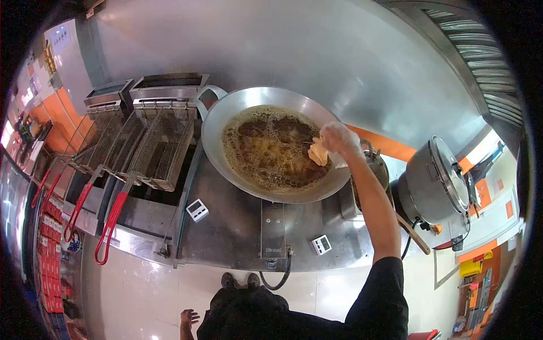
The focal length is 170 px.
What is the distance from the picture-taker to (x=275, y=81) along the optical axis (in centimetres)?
83.8

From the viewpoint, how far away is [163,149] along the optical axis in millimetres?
644

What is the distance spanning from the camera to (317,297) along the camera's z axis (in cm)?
121.6

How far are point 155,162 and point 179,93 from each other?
310 millimetres

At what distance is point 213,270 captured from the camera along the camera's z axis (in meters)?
1.27

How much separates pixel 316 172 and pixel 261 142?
209 mm

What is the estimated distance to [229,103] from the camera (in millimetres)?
588

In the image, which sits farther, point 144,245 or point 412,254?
point 412,254

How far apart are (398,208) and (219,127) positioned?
1.03m

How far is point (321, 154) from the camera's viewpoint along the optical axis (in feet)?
1.79

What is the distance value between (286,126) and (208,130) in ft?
0.98

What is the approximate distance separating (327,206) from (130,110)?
41.13 inches

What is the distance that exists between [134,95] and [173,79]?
215 mm

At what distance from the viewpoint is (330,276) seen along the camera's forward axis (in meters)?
1.26

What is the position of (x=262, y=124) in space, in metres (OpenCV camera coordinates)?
(-0.011, -0.198, 0.628)

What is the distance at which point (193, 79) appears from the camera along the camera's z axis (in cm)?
61.8

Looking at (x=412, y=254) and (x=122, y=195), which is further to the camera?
(x=412, y=254)

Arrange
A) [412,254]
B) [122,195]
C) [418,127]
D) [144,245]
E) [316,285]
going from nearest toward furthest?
[122,195] → [144,245] → [412,254] → [418,127] → [316,285]

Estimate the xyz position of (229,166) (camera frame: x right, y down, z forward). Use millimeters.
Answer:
(-105, -34, 508)

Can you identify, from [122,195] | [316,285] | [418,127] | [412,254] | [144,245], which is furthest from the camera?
[316,285]

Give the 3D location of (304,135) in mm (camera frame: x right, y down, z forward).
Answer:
(147, -160, 634)

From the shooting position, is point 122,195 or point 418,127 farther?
point 418,127

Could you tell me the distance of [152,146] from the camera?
0.62 m
